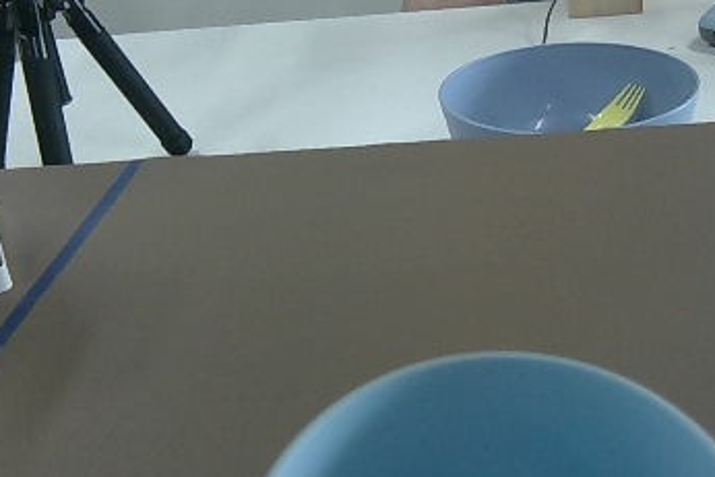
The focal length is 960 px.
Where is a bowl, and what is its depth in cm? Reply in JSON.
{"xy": [540, 87], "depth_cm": 80.6}
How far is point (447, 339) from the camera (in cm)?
44.2
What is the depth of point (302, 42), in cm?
121.2
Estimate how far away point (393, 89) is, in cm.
103.0
